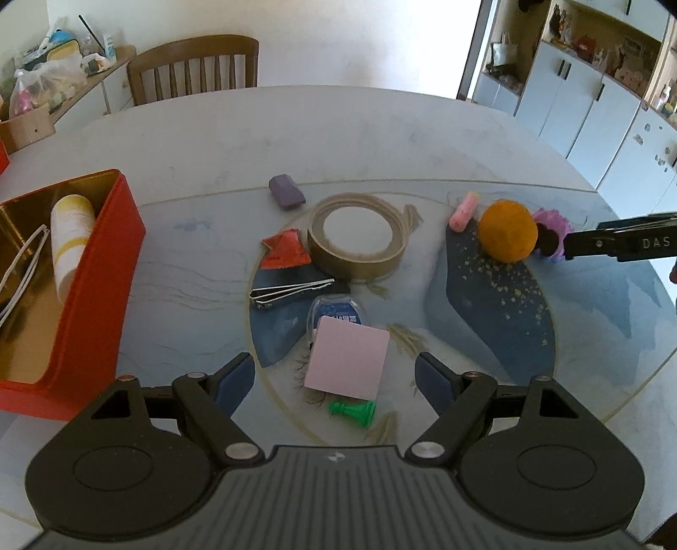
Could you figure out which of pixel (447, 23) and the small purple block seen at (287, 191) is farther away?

That would be pixel (447, 23).

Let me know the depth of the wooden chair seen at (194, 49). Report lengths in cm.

74.2 cm.

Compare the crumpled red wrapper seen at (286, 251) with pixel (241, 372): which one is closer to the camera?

Pixel (241, 372) is nearer the lens.

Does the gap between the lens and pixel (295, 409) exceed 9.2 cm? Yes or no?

yes

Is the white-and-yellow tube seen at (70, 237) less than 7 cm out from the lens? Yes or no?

no

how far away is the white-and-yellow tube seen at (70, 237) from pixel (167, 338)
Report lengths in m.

It comes to 0.106 m.

